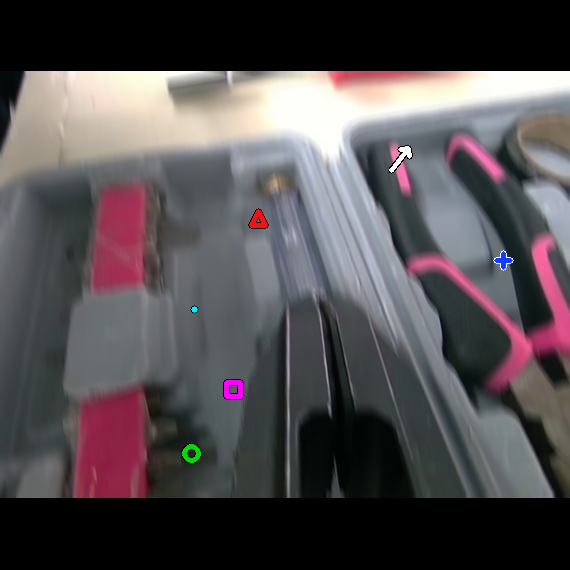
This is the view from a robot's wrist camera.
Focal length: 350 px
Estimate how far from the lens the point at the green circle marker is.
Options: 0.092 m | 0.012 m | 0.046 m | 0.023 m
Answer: 0.092 m
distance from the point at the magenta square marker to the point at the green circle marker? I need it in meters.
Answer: 0.020 m
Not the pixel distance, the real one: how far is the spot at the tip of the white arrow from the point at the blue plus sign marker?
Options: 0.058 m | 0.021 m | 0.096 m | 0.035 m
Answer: 0.058 m
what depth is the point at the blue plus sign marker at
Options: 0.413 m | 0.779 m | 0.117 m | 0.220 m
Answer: 0.117 m
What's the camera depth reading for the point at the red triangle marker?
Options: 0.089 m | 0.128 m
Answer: 0.128 m
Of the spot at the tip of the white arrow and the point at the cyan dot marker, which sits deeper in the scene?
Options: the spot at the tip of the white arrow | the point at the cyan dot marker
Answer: the spot at the tip of the white arrow
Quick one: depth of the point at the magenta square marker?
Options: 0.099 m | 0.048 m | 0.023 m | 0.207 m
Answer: 0.099 m
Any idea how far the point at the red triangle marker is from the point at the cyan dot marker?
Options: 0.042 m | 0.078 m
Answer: 0.042 m
